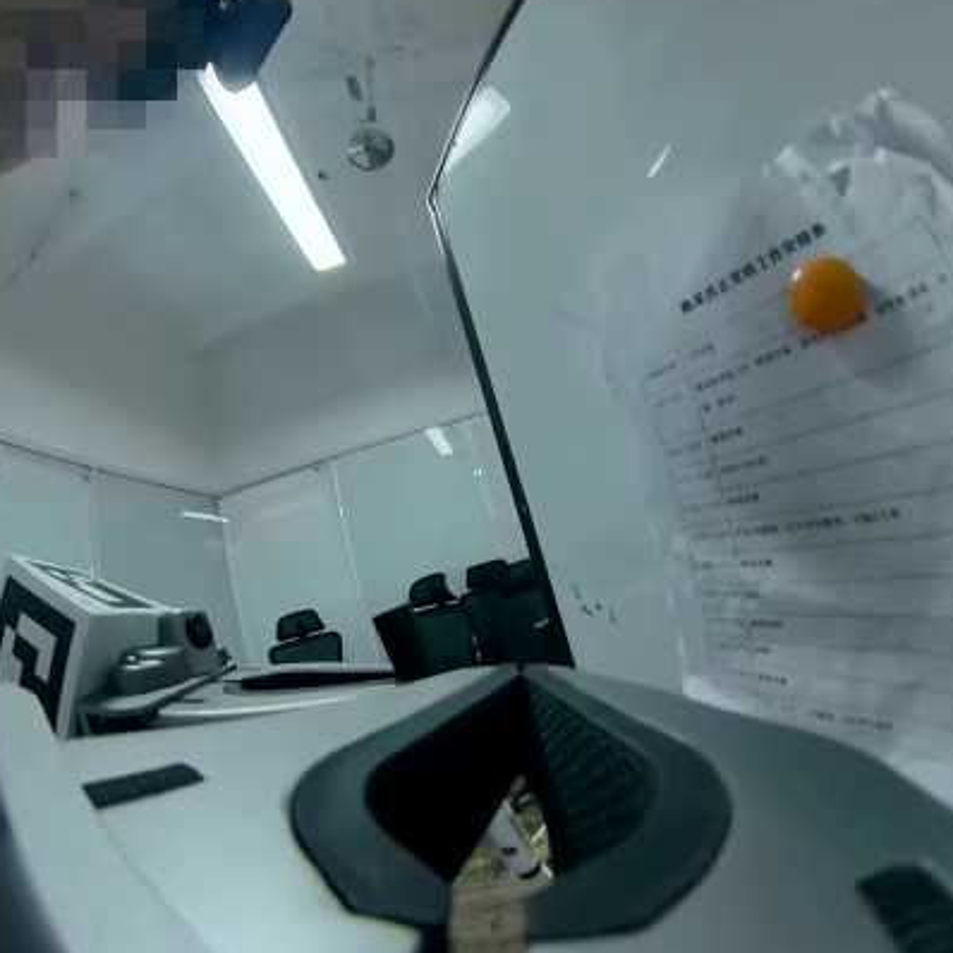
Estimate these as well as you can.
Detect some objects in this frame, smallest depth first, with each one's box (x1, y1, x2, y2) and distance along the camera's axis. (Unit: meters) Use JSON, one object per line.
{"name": "black office chair", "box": [409, 572, 476, 673], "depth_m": 2.054}
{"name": "black office chair", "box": [496, 558, 551, 663], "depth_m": 2.129}
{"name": "black office chair", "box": [460, 558, 508, 666], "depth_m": 2.171}
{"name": "black office chair", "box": [268, 608, 342, 666], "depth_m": 2.285}

